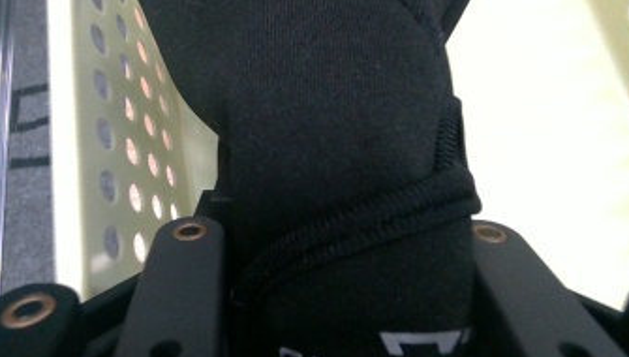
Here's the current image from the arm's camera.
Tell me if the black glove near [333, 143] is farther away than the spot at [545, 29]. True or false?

False.

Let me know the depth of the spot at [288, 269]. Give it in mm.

Approximately 65 mm.

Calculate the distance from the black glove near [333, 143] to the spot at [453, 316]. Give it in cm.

Approximately 3.3 cm.

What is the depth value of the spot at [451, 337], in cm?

Approximately 6.3 cm.

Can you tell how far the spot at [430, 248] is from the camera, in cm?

Approximately 6.4 cm.

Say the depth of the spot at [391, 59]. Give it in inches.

Approximately 2.7 in.

